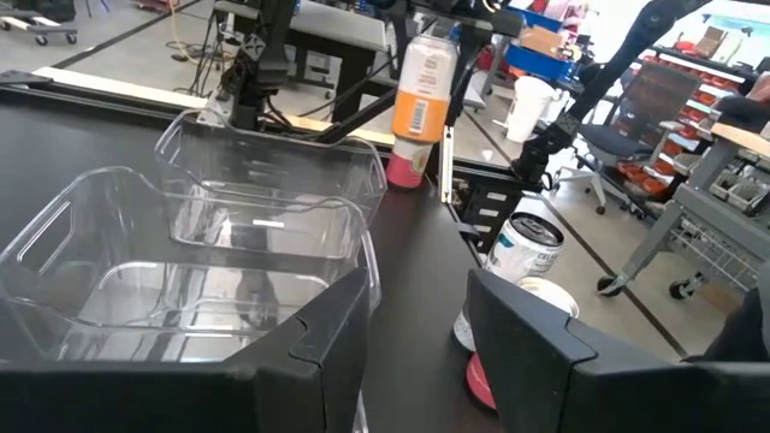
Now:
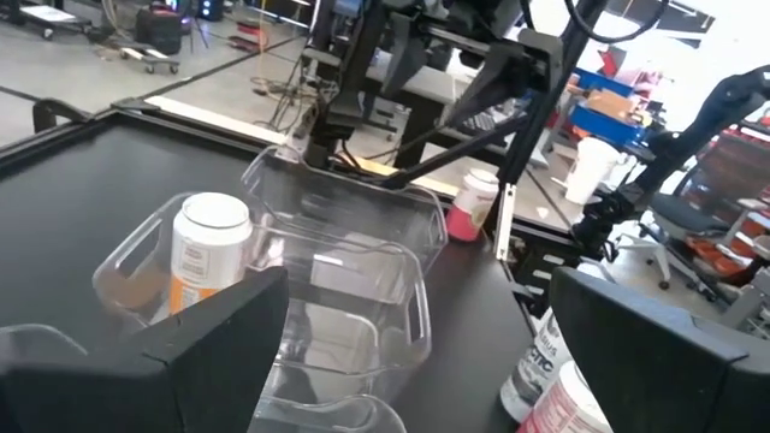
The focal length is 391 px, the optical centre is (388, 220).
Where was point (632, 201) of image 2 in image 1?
[568, 133]
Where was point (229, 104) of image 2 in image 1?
[145, 74]
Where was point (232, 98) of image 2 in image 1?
[147, 66]
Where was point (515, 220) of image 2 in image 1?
[456, 162]
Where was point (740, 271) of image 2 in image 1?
[664, 188]
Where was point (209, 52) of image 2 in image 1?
[112, 16]
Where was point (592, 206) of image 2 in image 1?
[531, 142]
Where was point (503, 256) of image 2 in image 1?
[448, 199]
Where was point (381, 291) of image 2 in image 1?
[329, 248]
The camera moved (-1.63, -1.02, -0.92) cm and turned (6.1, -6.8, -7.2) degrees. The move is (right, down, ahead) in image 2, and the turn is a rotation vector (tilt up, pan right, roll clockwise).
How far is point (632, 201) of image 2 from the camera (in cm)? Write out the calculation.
In image 1: (568, 133)
Lens distortion: small
Corrected for the turn = (568, 133) rotated by (-6.1, 6.8, 7.2) degrees = (632, 199)
Parallax in y = 199 - 201 = -2 px, too small to triangulate
Depth ≈ 78.2 cm
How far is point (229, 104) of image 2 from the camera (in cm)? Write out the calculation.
In image 1: (145, 74)
Lens distortion: small
Corrected for the turn = (145, 74) rotated by (-6.1, 6.8, 7.2) degrees = (228, 103)
Parallax in x = 228 - 229 = -1 px, too small to triangulate
Depth ≈ 357.4 cm
